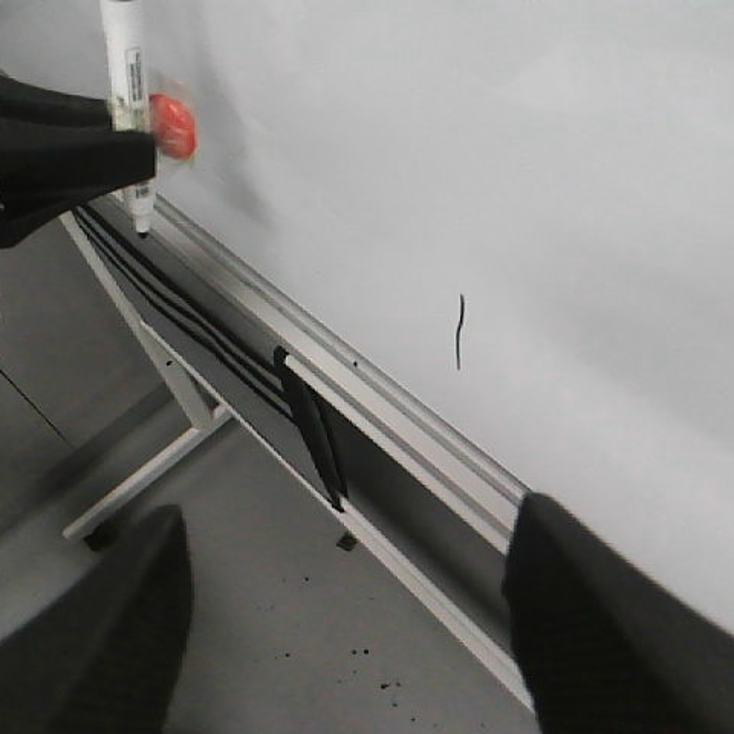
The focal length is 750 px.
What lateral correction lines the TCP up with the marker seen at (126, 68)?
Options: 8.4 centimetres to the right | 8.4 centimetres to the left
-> 8.4 centimetres to the left
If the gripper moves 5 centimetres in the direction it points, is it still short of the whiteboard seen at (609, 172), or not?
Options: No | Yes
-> Yes
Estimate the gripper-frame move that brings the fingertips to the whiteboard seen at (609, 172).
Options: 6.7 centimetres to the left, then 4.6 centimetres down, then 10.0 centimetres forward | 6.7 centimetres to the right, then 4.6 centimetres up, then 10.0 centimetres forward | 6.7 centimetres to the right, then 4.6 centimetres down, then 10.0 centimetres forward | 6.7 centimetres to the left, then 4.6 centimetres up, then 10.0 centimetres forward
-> 6.7 centimetres to the right, then 4.6 centimetres up, then 10.0 centimetres forward
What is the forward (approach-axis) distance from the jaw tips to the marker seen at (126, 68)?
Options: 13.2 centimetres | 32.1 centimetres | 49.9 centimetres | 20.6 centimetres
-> 20.6 centimetres
